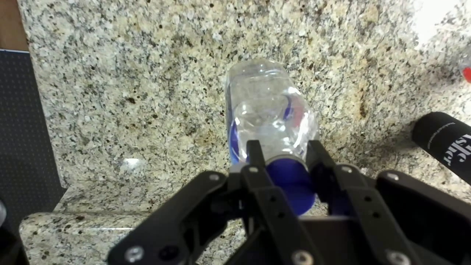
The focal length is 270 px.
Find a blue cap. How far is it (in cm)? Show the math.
Location: (287, 170)
Opposite edges: (277, 159), (311, 206)
Size in the image = sqrt((311 - 277)^2 + (206 - 159)^2) = 58 px
Real size: about 3.3 cm
Depth = focal length * real size / size in the image = 270 * 3.3 / 58 = 15.4 cm
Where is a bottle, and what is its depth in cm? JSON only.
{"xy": [270, 116], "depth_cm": 20.0}
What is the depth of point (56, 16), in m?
0.350
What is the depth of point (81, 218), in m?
0.386
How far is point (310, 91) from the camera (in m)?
0.436
